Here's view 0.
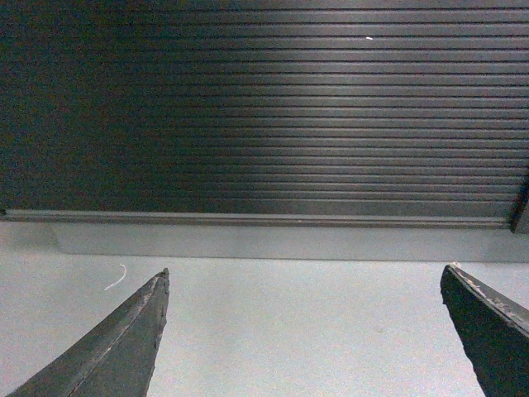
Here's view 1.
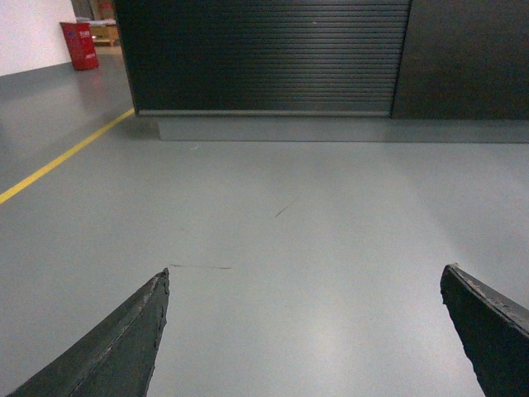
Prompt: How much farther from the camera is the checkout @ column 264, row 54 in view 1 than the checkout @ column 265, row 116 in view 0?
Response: 83.8 centimetres

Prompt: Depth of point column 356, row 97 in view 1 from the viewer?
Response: ~165.3 centimetres

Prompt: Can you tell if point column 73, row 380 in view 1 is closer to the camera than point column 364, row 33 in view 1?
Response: yes

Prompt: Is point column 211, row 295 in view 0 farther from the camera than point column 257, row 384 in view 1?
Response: yes

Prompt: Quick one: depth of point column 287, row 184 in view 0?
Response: ~81.7 centimetres

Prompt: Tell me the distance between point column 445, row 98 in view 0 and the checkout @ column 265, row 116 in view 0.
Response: ~38.7 centimetres

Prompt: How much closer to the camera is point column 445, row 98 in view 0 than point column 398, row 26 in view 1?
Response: 79.1 centimetres

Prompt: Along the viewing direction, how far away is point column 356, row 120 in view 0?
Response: ~73.7 centimetres

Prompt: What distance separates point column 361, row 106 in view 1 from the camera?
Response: ~167.3 centimetres

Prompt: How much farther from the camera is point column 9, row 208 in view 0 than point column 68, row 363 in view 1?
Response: 83.7 centimetres

